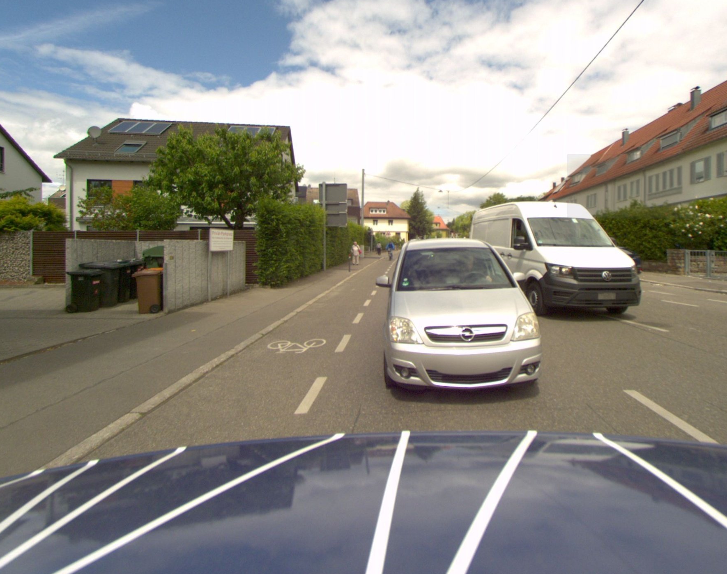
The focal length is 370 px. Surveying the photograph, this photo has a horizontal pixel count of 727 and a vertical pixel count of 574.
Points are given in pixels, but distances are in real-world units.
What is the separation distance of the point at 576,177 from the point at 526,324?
162 ft

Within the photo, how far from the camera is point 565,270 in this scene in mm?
7092

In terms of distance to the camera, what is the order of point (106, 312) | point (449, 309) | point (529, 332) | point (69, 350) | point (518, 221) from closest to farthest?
1. point (529, 332)
2. point (449, 309)
3. point (69, 350)
4. point (518, 221)
5. point (106, 312)

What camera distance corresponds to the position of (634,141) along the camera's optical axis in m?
35.2

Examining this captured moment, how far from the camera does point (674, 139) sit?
977 inches

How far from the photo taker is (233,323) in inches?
335

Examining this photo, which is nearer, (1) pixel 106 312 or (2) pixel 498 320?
(2) pixel 498 320

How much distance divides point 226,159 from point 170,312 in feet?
20.9

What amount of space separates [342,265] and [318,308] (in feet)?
49.8

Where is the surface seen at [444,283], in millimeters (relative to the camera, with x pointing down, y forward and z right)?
(-80, 6269, 1409)

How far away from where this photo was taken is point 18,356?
247 inches

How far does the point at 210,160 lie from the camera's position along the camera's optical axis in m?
12.1

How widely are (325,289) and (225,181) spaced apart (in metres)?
5.04

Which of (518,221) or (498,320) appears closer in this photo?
(498,320)

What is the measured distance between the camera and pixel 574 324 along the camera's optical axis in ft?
23.4

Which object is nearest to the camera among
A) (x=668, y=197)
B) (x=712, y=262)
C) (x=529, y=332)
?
(x=529, y=332)

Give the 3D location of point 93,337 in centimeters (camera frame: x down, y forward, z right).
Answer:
(84, 743, -473)

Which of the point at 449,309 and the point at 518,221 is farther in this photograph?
the point at 518,221

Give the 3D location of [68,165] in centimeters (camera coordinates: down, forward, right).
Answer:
(-750, 2418, -1760)

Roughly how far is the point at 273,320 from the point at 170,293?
243 centimetres

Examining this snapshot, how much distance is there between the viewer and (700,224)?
44.7ft

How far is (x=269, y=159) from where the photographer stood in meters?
12.7

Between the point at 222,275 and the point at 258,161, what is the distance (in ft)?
13.9
